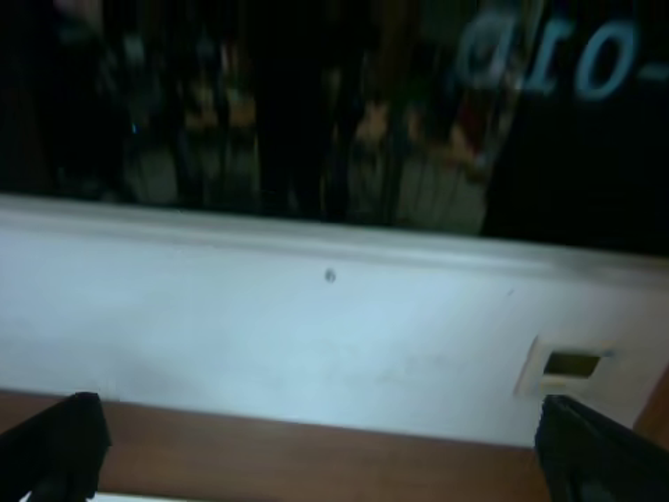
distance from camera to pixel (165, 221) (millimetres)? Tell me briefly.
In this image, the depth of pixel (165, 221) is roughly 692 millimeters.

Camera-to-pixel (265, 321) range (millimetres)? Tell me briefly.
Seen from the camera, pixel (265, 321) lies at a depth of 744 millimeters.

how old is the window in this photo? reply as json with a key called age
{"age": "can't tell from the photo"}

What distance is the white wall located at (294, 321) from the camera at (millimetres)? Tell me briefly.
The camera is separated from the white wall located at (294, 321) by 741 millimeters.

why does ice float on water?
ice is less dense than liquid water, so it floats.

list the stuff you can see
dark glass, white wall, small wall fitting, brown strip, gripper fingers

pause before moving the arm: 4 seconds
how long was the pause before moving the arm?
4 seconds

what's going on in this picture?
a blurry view of a dark glass pane above a white wall panel with a small rectangular fitting on it, and a brown strip and the gripper's dark fingers at the bottom.

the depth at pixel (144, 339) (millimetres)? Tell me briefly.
From where the picture was taken, pixel (144, 339) is about 773 millimeters away.

